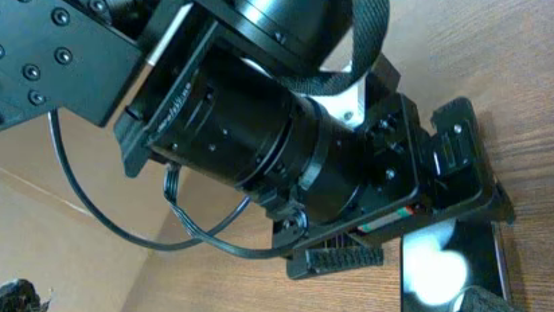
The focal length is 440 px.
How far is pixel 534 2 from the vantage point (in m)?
0.352

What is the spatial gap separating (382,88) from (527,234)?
11.8 centimetres

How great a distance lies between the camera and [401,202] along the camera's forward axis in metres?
0.203

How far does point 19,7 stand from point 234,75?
8.3 cm

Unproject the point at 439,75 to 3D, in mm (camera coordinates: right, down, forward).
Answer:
(148, -74, 408)

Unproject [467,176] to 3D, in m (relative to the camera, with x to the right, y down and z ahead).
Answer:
(0.087, 0.009, 0.205)

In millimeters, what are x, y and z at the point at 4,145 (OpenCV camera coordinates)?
(-588, -21, 904)

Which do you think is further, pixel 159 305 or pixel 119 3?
pixel 159 305

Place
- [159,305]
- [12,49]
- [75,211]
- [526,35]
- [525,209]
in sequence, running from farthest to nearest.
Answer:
[75,211], [159,305], [526,35], [525,209], [12,49]

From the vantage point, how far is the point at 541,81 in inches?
12.00

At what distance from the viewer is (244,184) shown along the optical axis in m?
0.206

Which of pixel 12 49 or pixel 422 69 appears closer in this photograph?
pixel 12 49

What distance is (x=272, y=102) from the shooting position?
193mm

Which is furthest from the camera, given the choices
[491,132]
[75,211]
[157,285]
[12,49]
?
[75,211]

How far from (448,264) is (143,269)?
0.814 metres

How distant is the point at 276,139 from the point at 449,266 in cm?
15.1

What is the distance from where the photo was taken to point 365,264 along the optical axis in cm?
31.1

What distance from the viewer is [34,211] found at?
2.957 ft

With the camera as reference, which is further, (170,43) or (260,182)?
(260,182)

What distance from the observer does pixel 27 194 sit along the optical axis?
902 mm

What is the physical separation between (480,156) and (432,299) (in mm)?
105

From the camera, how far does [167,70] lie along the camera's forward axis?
182 mm

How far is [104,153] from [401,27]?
0.745m
